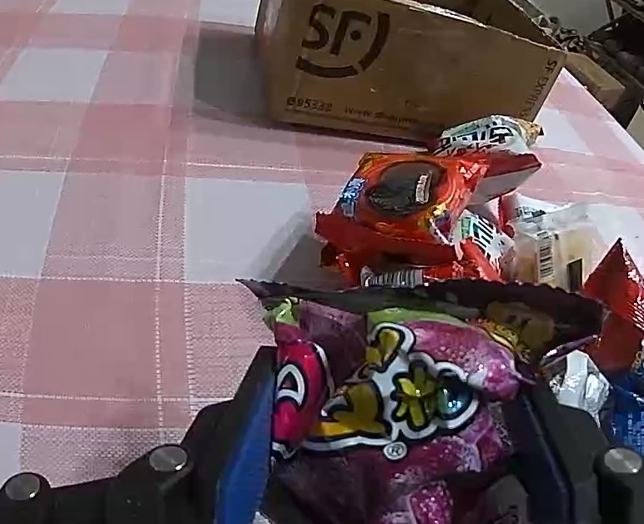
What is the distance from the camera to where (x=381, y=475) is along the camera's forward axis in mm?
98

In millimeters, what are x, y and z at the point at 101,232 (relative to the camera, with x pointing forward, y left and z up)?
(302, 140, 17)

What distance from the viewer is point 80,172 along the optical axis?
13.02 inches

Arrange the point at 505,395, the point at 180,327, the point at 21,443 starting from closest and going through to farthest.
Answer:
the point at 505,395 → the point at 21,443 → the point at 180,327

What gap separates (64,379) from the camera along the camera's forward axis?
9.29 inches

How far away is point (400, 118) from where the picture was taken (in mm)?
418

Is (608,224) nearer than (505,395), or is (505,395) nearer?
(505,395)

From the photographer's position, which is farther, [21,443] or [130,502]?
[21,443]

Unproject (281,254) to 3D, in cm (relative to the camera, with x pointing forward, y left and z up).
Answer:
(32.8, 2.6, 0.5)

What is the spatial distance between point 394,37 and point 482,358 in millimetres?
315

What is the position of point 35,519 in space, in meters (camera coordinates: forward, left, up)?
(0.064, 0.046, -0.040)

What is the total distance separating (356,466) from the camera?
3.94 inches

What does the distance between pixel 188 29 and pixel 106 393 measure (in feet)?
1.339

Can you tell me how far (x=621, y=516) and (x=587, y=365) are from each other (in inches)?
7.19

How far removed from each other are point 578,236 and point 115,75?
400 millimetres

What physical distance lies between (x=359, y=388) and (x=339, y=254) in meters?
0.183

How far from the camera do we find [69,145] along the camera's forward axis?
1.131ft

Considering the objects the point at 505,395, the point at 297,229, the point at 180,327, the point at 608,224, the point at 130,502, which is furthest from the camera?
the point at 608,224

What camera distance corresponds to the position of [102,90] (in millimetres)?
397

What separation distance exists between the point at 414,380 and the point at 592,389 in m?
0.157

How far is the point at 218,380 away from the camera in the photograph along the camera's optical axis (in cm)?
25.9

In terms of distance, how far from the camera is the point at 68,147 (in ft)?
1.126
